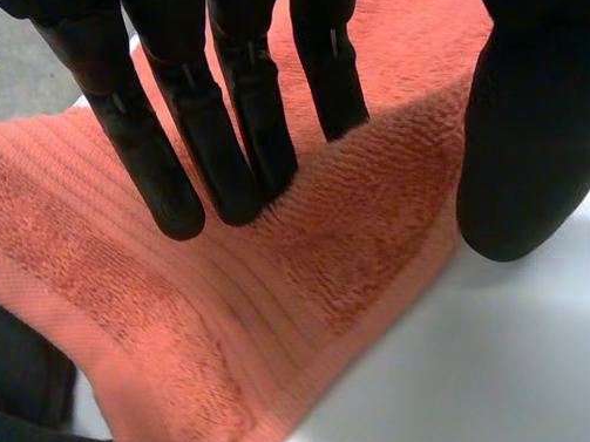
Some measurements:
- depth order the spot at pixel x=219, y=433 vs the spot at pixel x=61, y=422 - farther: spot at pixel x=61, y=422
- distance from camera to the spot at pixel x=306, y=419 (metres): 0.112
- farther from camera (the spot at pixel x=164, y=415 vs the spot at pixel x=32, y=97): spot at pixel x=32, y=97
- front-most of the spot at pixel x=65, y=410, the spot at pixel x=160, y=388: spot at pixel x=160, y=388
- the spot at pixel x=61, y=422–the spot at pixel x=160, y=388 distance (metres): 0.074
